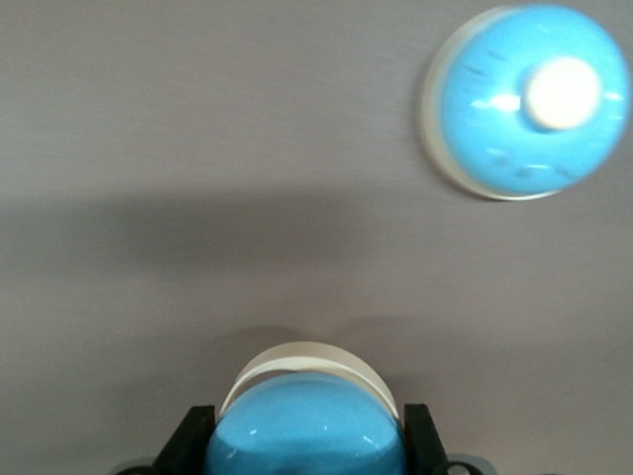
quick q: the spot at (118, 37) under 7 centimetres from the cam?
no
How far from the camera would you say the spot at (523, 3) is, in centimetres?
16.3
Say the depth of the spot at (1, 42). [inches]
6.8
